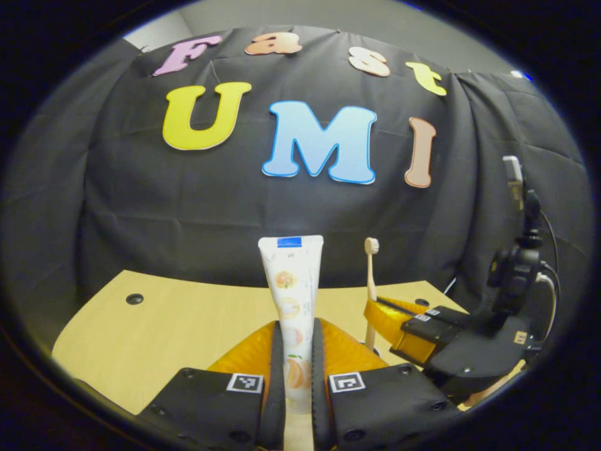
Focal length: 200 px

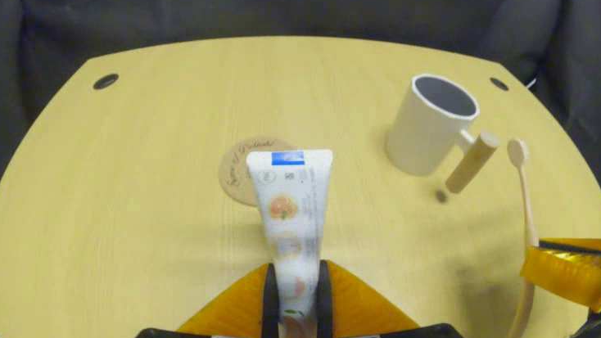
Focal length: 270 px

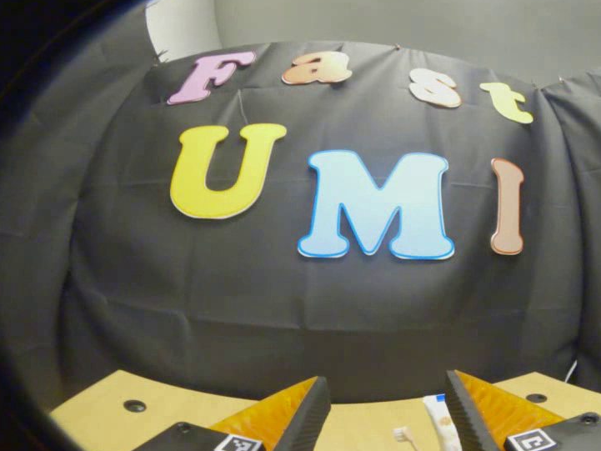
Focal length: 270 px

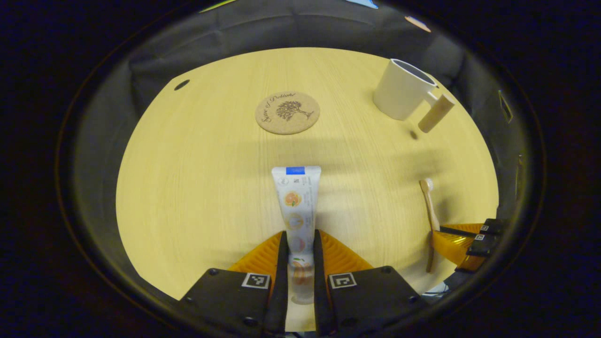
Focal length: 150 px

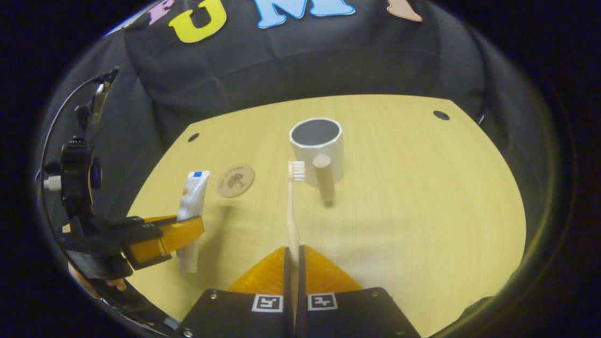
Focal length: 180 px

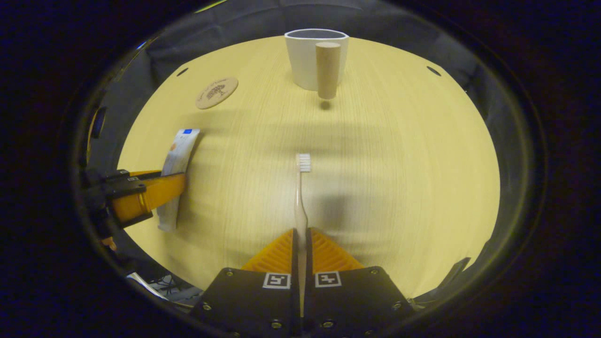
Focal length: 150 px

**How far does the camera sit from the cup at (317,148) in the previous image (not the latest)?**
About 25.8 cm from the camera.

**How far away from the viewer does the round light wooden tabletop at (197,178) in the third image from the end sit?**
That's 16.9 cm.

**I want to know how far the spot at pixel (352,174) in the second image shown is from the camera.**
29.1 cm from the camera.

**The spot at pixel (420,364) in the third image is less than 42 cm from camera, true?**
Nope

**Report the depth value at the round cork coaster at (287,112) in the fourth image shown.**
Roughly 20.3 cm.

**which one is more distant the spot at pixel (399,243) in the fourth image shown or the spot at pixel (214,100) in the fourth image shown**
That's the spot at pixel (214,100) in the fourth image shown.

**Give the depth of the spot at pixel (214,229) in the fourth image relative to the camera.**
Roughly 14.7 cm from the viewpoint.

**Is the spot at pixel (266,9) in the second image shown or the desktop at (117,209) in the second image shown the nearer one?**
Looks like the desktop at (117,209) in the second image shown.

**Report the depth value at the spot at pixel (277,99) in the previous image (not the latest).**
Approximately 72.3 cm.

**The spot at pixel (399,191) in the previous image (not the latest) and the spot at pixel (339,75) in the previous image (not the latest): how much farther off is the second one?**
The spot at pixel (339,75) in the previous image (not the latest) is 29.8 cm farther back.

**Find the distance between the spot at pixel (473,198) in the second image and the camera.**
28.1 cm, roughly.

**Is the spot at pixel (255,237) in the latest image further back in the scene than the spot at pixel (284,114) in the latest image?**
Nope

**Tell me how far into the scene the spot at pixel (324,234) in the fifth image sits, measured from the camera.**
About 25.8 cm.

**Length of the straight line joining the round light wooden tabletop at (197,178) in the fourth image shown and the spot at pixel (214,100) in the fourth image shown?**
They're about 17.3 cm apart.

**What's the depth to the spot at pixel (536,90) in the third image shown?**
The spot at pixel (536,90) in the third image shown sits about 83.3 cm away.

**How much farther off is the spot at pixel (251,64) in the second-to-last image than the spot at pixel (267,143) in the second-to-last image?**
The gap is 12.4 cm.

